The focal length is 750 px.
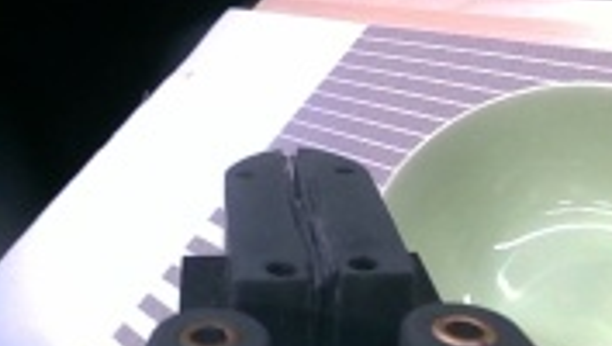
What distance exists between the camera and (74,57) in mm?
1328

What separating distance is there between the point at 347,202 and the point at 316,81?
412 mm

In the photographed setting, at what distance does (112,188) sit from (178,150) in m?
0.060

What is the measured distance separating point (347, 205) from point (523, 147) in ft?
0.748

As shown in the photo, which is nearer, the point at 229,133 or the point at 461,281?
the point at 461,281

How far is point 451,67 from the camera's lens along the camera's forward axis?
44.5 centimetres

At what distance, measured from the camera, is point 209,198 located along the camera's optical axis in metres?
0.476

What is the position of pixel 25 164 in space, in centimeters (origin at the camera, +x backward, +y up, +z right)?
(-130.2, 1.6, -50.4)

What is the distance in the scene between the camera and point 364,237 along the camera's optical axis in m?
0.087

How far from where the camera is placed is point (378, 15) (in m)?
0.545

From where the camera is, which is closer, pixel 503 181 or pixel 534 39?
pixel 503 181

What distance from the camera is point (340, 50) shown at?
511 millimetres

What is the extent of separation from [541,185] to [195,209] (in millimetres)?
233

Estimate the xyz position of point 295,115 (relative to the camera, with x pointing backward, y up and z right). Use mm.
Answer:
(-488, 37, -8)

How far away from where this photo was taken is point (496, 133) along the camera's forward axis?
1.009ft

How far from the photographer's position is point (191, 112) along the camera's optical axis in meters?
0.557

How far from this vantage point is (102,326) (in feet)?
1.455

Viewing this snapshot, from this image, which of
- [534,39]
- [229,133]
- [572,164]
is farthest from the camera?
[229,133]

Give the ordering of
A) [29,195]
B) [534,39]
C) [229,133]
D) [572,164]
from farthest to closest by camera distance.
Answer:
[29,195] > [229,133] > [534,39] > [572,164]

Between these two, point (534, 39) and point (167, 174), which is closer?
point (534, 39)

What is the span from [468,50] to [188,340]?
402 millimetres

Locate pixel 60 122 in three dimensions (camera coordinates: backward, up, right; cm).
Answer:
(-133.3, 9.2, -45.0)

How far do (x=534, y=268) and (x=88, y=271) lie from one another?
29.4 centimetres
